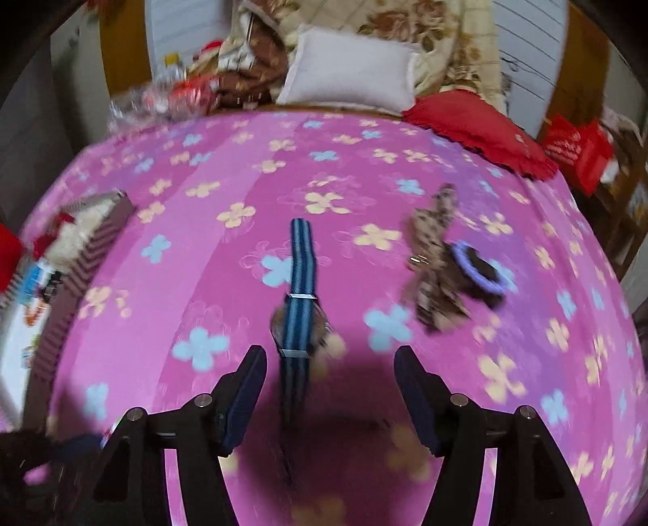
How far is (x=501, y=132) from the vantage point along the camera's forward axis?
0.373 metres

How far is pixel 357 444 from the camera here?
0.134 m

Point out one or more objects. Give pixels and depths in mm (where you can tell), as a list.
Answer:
- purple bead bracelet (482, 271)
- red cushion (478, 130): 395 mm
- brown spotted bow (435, 259): 195 mm
- white pillow (352, 71)
- blue striped watch (300, 304): 175 mm

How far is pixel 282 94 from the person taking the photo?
585 millimetres

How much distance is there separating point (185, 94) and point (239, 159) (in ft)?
1.858

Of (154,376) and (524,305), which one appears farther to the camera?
(524,305)

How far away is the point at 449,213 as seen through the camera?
202 mm

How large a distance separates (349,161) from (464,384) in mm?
307

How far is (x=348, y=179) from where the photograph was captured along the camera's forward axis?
0.953 feet

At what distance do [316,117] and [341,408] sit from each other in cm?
52.3

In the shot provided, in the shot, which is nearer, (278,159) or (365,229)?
(365,229)

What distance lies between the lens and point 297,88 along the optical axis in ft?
1.871

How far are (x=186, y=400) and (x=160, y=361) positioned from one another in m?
0.039

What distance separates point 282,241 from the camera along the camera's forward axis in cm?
22.6

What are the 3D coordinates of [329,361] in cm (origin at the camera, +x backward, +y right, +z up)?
(-16.5, 0.2, -5.1)

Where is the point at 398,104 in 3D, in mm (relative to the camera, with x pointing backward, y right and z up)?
(-557, 209, 527)

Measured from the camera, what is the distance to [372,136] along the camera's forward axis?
1.252ft

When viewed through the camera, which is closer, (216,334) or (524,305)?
(216,334)
